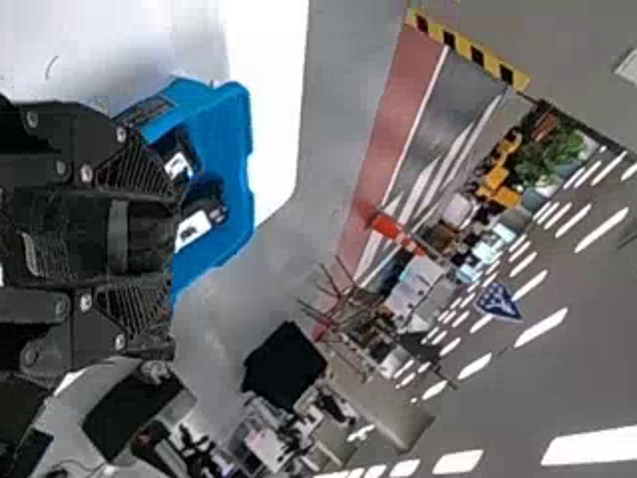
From where this photo was taken, how far away is pixel x=397, y=156? (Unit: m) Number only.
4.38
Is it more than 3 m from the camera to pixel x=552, y=373?
yes
How far do you reckon pixel x=462, y=381 is from pixel x=389, y=443? (Unit: m) Number only.
1.78
From this vantage point, how far off is pixel x=389, y=443? (Unit: m) Number only.
7.42
From the camera, how far is pixel x=550, y=371? (Unit: m) Number only.
4.76
If I'm looking through this camera, how far away is pixel x=385, y=152? (Unit: m) Number only.
4.02
Determine whether pixel x=206, y=369 is positioned at a distance of less than 3 m from the camera.
no
how about pixel x=462, y=381, is it farther than 3.2 m from the camera
yes
